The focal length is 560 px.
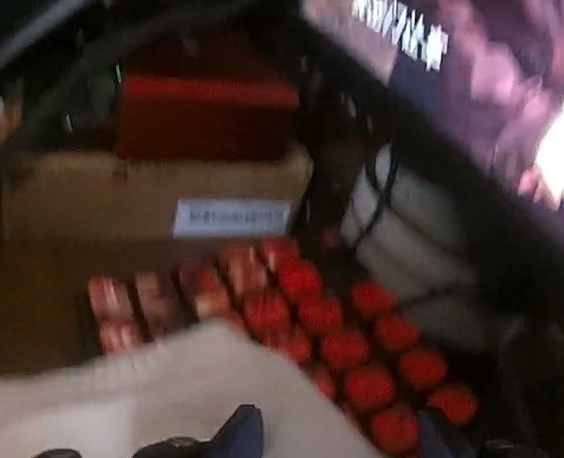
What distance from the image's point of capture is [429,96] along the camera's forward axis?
22.3 cm

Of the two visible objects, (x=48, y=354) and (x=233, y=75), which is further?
(x=233, y=75)

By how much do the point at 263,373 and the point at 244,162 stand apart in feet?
0.43

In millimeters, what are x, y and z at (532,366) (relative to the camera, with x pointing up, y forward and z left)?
(-55, 206, -102)

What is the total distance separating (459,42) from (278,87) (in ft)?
0.34

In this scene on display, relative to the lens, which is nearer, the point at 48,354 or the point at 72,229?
the point at 48,354

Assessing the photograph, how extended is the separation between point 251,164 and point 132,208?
0.213ft

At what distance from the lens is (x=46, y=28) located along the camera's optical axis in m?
0.27

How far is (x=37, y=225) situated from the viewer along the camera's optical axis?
0.26m

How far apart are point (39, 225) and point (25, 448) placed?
0.414ft

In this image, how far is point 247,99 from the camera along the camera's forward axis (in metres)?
0.27

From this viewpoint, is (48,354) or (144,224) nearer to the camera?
(48,354)

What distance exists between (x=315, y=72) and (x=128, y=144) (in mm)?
107

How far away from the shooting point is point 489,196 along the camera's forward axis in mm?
194

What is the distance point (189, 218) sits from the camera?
0.28 meters

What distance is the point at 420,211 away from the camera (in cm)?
24.0

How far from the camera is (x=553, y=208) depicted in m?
0.17

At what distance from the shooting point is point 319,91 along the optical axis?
0.30 metres

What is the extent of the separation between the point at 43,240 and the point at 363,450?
180mm

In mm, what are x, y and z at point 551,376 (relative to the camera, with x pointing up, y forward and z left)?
(-59, 201, -108)

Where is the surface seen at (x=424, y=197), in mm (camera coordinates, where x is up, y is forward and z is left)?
(14, 241, -63)
